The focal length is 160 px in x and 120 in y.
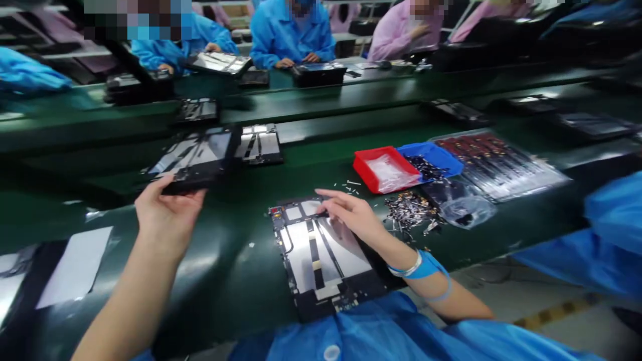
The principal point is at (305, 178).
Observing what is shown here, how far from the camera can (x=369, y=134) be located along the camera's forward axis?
1.698 ft

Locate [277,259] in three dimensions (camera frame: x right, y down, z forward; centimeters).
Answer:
(-5.0, 19.3, 28.1)

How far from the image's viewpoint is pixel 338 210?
0.246 meters

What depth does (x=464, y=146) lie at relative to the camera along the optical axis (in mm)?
456

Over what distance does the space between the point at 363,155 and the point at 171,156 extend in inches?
15.92

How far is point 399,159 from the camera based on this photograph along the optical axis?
0.385 m

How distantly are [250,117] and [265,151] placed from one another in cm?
38.0

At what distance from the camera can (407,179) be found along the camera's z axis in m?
0.344

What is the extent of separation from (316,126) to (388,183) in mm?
395

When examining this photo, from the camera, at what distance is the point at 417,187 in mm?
397

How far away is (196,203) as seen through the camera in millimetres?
257

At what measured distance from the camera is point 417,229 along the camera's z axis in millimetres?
338

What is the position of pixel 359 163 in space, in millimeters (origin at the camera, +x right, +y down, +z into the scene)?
(133, -53, 389)

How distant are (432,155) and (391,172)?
153 millimetres

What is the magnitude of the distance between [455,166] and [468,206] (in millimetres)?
142

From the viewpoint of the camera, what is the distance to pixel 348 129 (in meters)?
0.563

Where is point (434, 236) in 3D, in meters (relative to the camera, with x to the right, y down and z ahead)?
(0.272, 0.160, 0.329)
